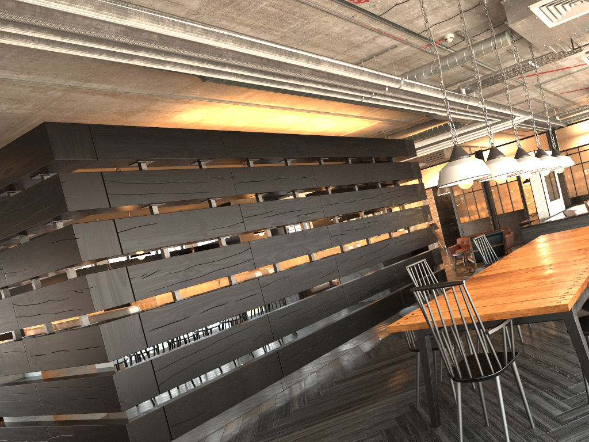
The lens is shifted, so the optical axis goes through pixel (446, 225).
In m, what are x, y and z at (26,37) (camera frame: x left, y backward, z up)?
(2.10, -2.39, 0.94)

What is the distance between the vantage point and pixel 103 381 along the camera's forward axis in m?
3.63

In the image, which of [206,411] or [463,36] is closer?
[206,411]

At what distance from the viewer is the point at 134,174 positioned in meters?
4.00

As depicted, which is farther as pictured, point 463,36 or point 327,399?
point 463,36

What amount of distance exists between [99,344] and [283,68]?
97.8 inches

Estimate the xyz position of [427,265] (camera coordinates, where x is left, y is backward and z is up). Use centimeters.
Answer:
(17, -436, -36)

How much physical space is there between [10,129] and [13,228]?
1.15 meters

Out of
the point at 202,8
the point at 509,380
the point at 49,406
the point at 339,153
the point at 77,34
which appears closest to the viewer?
the point at 77,34

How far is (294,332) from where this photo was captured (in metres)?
5.17

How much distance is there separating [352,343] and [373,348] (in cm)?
39

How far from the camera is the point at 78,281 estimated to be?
11.8 feet

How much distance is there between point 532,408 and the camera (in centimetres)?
315

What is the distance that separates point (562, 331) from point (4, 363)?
512cm

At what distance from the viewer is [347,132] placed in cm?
811

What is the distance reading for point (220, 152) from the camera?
4.80 metres

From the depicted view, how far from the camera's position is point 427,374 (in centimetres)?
319

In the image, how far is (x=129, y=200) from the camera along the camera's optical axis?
3.92 m

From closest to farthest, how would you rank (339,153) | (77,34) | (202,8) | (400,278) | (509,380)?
(77,34)
(202,8)
(509,380)
(339,153)
(400,278)

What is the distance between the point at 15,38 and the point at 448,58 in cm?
344

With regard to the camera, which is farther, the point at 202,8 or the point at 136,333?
the point at 136,333

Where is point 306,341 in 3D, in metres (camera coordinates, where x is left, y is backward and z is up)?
(1.54, -5.29, -1.28)

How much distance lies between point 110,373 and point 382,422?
2.12 meters
